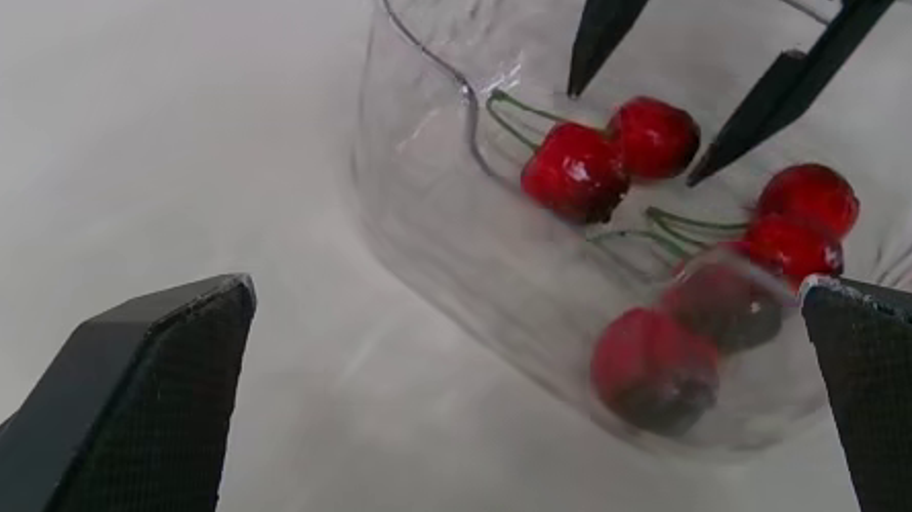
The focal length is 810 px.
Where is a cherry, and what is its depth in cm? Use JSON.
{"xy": [656, 138], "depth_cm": 25.4}
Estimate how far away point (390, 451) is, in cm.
19.6
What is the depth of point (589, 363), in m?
0.225
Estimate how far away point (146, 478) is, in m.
0.069
